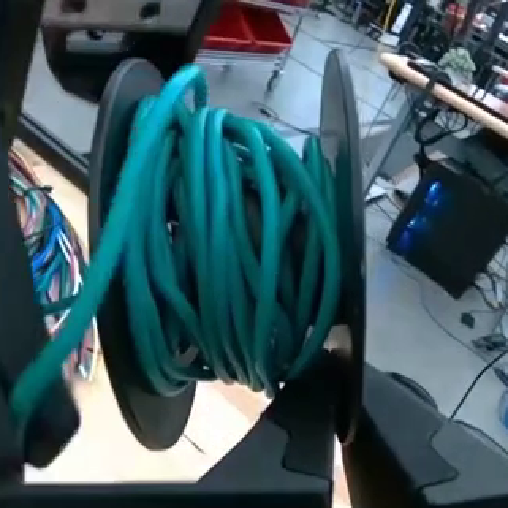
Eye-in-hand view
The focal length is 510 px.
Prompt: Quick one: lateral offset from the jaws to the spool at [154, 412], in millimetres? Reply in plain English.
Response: 38 mm to the left, more or less.

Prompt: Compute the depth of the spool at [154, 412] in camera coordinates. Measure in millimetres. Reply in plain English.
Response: 106 mm.

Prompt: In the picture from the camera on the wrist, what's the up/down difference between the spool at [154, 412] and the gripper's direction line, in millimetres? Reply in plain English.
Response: Go 6 mm down.

